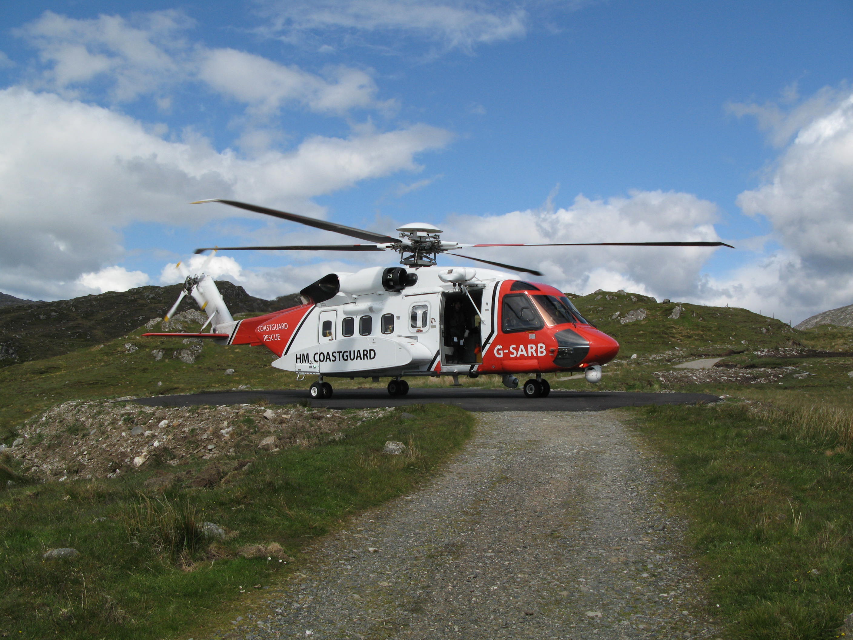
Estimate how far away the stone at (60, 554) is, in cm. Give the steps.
Edge pixels: (42, 554), (78, 552)
True size ~ 35.4 cm
Size in pixels = sqrt((78 - 42)**2 + (554 - 552)**2) = 36 px
Focal length ~ 600 px
Depth = focal length * true size / size in pixels = 600 * 35.4 / 36 = 590.0 cm
